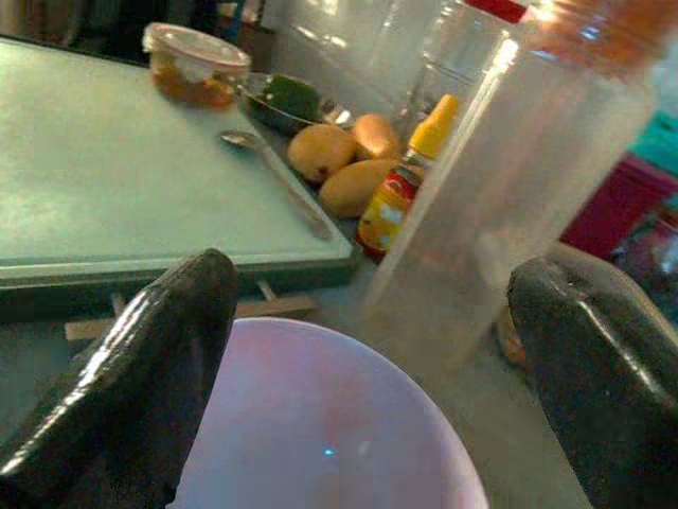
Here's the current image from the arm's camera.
Check the photo: how much farther is the surface at 43,145 than the surface at 53,220 in cm? A rough figure will do. Leave out the unit.

6

Let me know the depth of the surface at 626,241. Answer in cm. A rough figure will do. Leave out the unit.

47

Tell me the distance between the camera and the surface at 645,216. Answer in cm. A rough figure will do. Leave out the unit.

42

